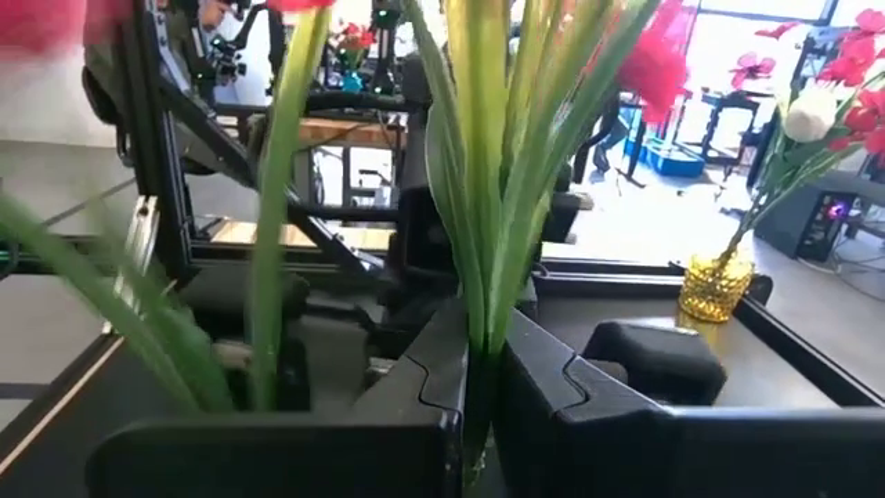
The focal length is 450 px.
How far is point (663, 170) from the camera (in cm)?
437.9
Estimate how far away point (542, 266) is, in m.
0.610
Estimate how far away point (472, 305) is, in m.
0.095
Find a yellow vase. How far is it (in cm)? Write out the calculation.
Position in the image: (716, 278)
Edges: (703, 320), (722, 261)
Span in pixels = √((722 - 703)² + (320 - 261)²) = 62 px
Real span ≈ 7.8 cm
Distance = focal length × real span / span in pixels = 450 × 7.8 / 62 = 56.6 cm
